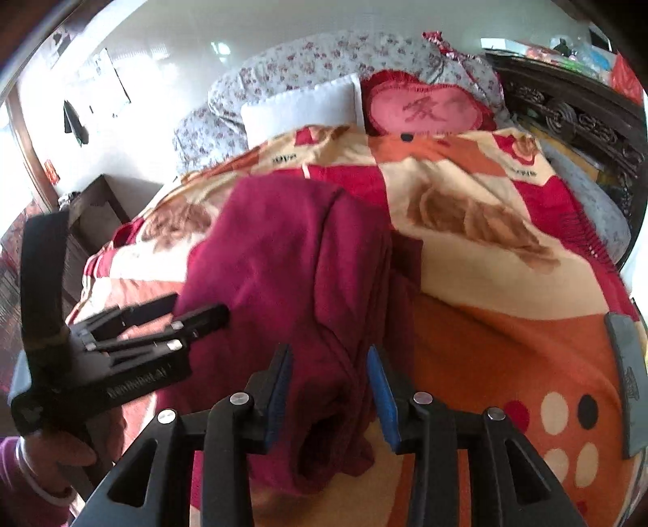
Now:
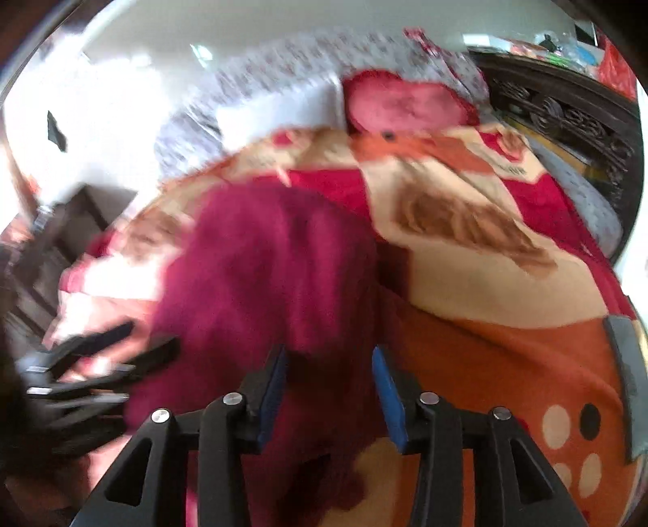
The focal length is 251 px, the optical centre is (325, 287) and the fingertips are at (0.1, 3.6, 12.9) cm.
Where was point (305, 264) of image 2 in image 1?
[323, 254]
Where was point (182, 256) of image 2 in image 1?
[204, 242]
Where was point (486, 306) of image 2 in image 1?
[492, 297]
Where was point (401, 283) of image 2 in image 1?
[414, 272]
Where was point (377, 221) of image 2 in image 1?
[392, 216]
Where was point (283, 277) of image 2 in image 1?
[302, 265]
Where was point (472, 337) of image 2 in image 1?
[477, 324]
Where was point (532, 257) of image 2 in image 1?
[537, 254]
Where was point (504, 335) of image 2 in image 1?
[508, 324]
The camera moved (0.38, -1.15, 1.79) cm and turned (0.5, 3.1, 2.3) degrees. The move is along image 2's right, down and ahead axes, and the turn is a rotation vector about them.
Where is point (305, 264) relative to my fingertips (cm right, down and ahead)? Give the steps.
Match in image 1: (323, 254)
Lens distortion: small
With the camera's turn undone = (323, 254) rotated by (-0.5, -3.1, -2.3) degrees = (308, 257)
Shift in y = 257 − 264 = -7 px, too small to triangulate
Depth by eye ≈ 15.6 cm
Right of the camera = (x − centre x) × depth ÷ focal length = (305 − 325) × 15.6 ÷ 251 = -1.2 cm
Down from the camera = (y − centre y) × depth ÷ focal length = (264 − 287) × 15.6 ÷ 251 = -1.4 cm
Offset = (right, down, depth) − fingertips = (-1.2, -1.4, 15.6) − (0.1, 3.6, 12.9) = (-1.3, -5.0, 2.7) cm
Would closing now pinch that exact spot? no
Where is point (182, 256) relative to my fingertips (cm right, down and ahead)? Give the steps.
Match in image 1: (204, 242)
Lens distortion: too large to triangulate
Depth by eye ≈ 18.4 cm
Right of the camera ≈ -12.1 cm
Down from the camera ≈ -2.7 cm
Offset = (right, down, depth) − fingertips = (-12.1, -2.7, 18.4) − (0.1, 3.6, 12.9) = (-12.2, -6.3, 5.5) cm
Would closing now pinch that exact spot? no
